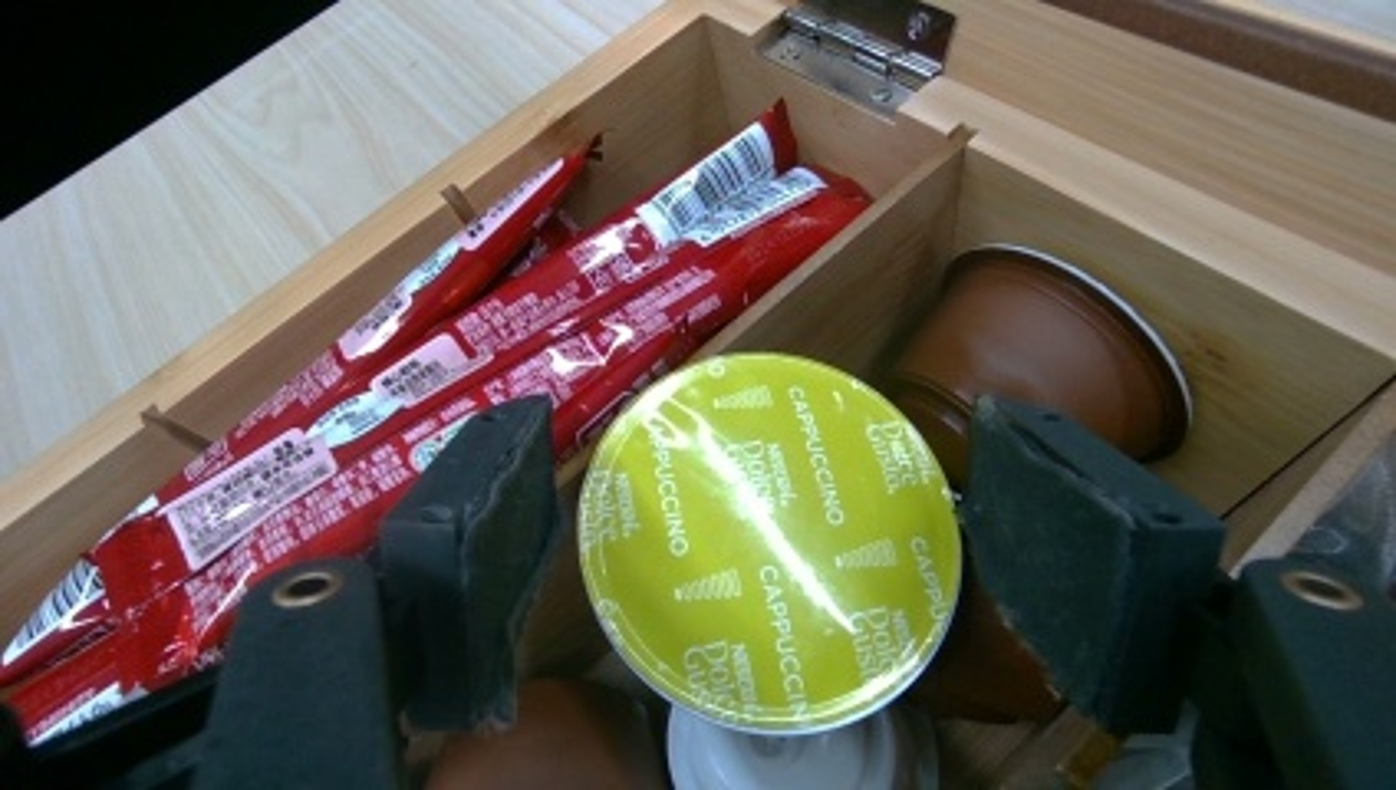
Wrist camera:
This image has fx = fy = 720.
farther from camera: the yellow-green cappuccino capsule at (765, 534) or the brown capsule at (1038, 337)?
brown capsule
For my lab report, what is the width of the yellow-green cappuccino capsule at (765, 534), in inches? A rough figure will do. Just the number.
2
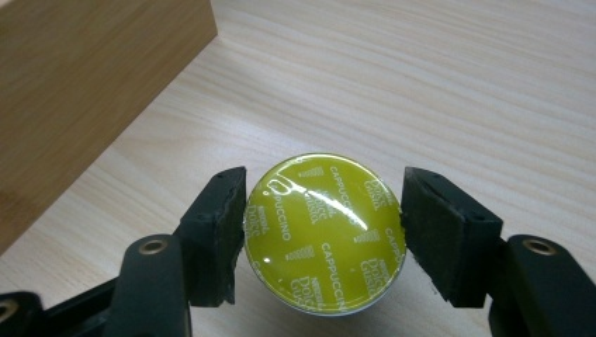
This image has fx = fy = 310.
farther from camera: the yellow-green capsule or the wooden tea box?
wooden tea box
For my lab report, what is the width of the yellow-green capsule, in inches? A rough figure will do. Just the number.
2
